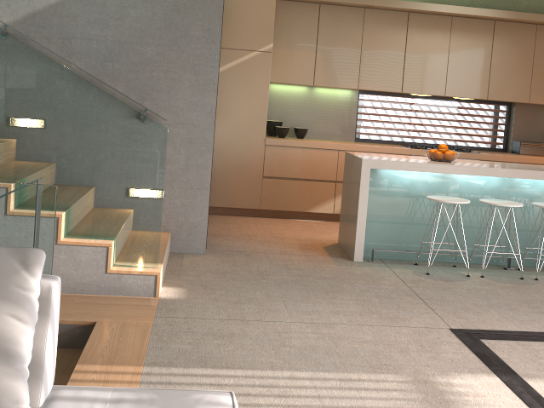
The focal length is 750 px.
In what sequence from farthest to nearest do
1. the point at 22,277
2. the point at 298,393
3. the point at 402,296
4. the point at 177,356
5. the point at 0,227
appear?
1. the point at 402,296
2. the point at 177,356
3. the point at 298,393
4. the point at 0,227
5. the point at 22,277

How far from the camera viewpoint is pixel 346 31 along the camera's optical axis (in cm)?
852

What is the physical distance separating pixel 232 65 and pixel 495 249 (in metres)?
3.45

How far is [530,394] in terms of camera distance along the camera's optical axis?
3.78 metres

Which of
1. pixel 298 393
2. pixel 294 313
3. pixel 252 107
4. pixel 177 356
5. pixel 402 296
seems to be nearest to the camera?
pixel 298 393

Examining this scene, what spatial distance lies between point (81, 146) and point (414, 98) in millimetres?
5357

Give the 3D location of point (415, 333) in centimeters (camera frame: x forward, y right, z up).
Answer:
(466, 88, -79)

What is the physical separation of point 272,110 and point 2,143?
14.8 feet

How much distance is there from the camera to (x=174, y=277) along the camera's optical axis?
18.4 feet

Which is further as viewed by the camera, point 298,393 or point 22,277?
point 298,393

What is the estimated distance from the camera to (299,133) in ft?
29.0

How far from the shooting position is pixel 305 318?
4.80 metres

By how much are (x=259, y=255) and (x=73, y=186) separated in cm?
204

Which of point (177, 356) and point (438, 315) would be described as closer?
point (177, 356)

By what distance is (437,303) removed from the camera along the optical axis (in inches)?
212

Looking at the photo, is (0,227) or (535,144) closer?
(0,227)

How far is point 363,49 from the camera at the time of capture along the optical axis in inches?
338

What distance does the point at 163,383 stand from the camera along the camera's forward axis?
3.62 metres

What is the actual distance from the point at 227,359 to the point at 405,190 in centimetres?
320

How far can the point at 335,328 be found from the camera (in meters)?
4.65

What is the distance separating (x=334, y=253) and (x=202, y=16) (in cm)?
241

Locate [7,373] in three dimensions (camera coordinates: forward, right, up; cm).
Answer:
(220, -74, -47)

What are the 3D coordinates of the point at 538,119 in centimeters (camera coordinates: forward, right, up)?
(928, 335, 105)
